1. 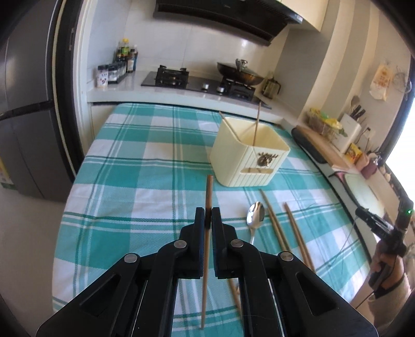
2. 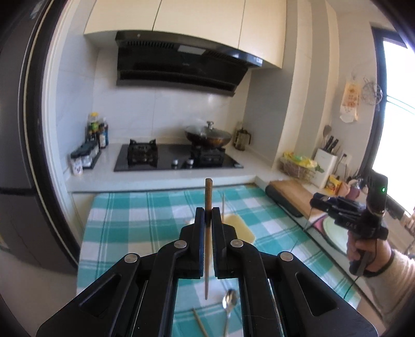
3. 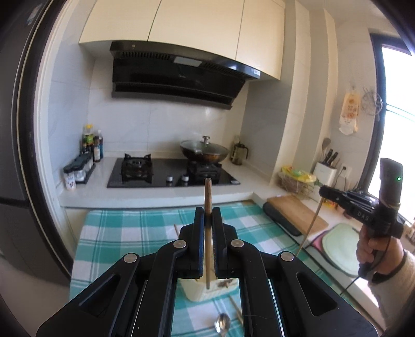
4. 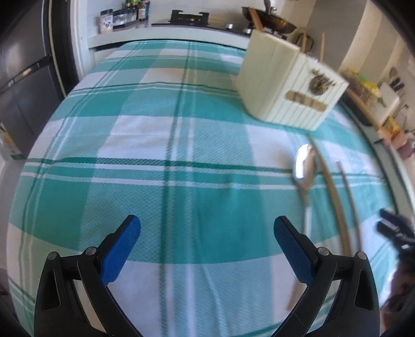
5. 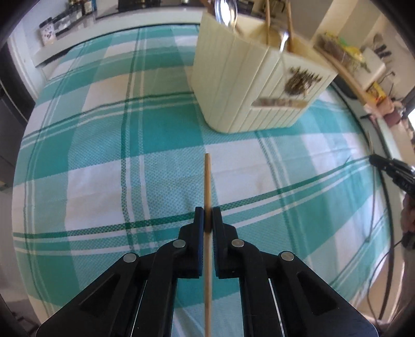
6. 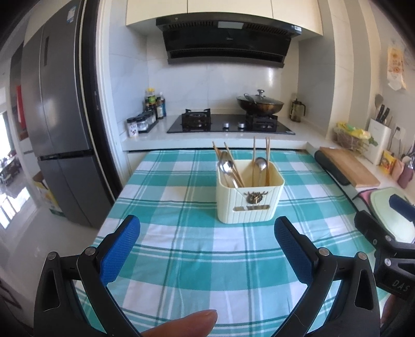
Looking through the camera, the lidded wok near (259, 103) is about 831 mm away.
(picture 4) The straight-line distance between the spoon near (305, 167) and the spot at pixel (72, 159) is 284 mm.
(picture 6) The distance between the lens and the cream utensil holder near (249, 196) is 355 mm.
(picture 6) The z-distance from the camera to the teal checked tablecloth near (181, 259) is 325 mm.
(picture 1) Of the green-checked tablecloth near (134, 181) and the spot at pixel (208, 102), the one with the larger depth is the spot at pixel (208, 102).
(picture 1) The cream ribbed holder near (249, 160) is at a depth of 333 mm.
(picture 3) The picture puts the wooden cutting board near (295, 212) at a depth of 687 mm.
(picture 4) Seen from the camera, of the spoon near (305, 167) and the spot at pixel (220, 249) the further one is the spoon near (305, 167).
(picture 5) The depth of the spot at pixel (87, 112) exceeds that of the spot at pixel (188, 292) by 53 mm.
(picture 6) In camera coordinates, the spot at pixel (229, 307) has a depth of 223 mm.
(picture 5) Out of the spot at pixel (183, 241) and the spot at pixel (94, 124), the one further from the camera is the spot at pixel (94, 124).
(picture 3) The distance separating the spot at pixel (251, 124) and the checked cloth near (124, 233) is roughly 1181 mm.
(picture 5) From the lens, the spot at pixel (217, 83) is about 151 mm away.
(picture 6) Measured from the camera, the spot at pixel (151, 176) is 614 mm away.
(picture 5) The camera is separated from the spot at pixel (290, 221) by 173 mm.
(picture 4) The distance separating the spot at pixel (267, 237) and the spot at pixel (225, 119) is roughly 160 mm.
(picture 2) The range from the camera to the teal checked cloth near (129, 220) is 525 mm.
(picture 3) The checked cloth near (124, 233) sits 513 mm from the camera.
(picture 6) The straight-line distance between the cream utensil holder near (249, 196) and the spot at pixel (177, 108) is 1111 mm.
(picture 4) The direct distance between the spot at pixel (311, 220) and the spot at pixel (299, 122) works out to 164 mm.
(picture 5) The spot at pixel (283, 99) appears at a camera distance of 156 mm.
